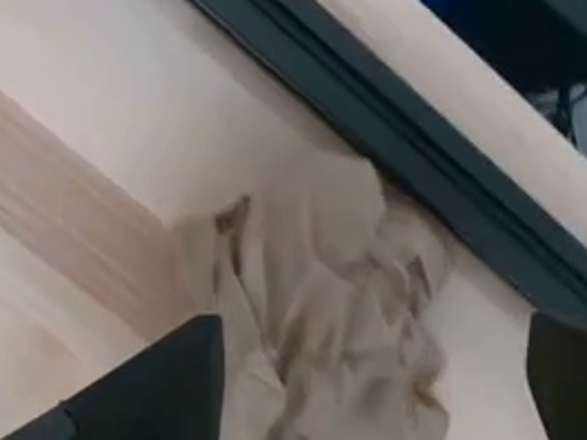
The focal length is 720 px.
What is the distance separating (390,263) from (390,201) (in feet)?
0.074

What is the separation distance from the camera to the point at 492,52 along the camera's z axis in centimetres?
58.5

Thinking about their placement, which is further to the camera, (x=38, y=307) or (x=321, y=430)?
(x=38, y=307)

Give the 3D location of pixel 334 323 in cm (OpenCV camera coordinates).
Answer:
(1.0, 2.5, 17.5)

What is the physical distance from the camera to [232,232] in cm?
18.3

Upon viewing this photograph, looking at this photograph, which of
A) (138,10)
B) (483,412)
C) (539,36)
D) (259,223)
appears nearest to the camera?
(259,223)

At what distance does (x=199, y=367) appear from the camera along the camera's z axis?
8.9cm

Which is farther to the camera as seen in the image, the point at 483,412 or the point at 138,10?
the point at 483,412

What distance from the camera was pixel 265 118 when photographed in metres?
0.207

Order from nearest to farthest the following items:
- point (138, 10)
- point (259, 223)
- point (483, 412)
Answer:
point (259, 223) < point (138, 10) < point (483, 412)

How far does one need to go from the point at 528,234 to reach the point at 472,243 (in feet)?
0.053

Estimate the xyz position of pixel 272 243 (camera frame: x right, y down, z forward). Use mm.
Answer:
(-5, 6, 177)

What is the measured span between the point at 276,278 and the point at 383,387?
0.044 meters

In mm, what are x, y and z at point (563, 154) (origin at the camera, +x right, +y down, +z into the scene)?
(81, -20, 215)

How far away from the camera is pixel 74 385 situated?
207 mm

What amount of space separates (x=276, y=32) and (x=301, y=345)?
0.082 m

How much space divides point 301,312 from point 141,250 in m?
0.057

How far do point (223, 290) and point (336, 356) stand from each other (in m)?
0.032

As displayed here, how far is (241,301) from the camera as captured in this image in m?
0.174

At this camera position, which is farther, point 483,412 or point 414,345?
point 483,412

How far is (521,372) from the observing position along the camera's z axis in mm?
225

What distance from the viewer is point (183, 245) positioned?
0.200 m

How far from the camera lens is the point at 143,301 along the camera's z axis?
8.18 inches
